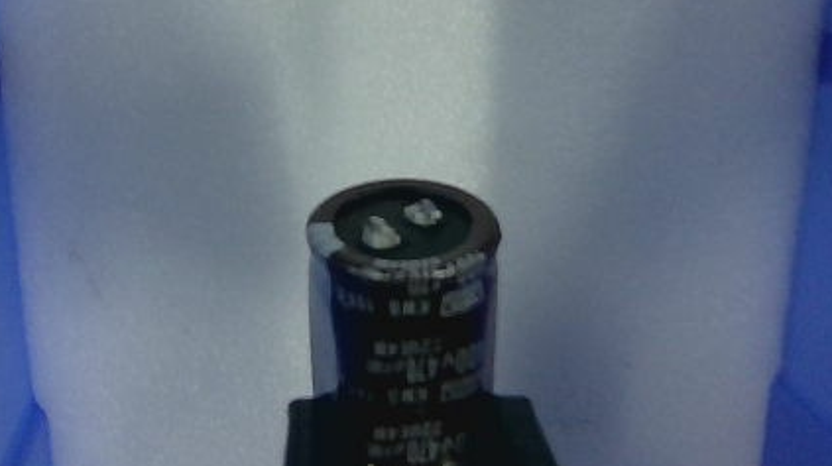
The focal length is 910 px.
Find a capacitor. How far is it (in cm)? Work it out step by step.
Location: (404, 266)
Endpoints: (313, 353), (492, 353)
Size in pixels = 492 - 313 = 179 px
Physical size ≈ 2.9 cm
Distance from the camera = focal length * physical size / size in pixels = 910 * 2.9 / 179 = 14.7 cm
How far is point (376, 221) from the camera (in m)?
0.147
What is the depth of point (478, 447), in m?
0.147
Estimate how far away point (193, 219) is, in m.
0.236
